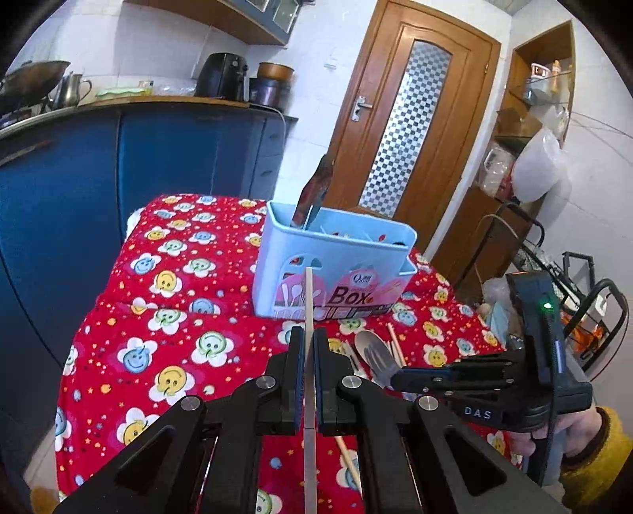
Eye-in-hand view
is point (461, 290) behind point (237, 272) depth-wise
yes
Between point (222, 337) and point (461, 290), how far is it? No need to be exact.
29 inches
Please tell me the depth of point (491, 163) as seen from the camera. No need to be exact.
39 inches
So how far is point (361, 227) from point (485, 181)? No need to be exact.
49 inches
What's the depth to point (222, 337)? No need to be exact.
9 inches
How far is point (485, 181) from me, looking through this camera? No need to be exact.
41 inches
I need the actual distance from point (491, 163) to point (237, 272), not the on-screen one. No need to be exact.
56 inches
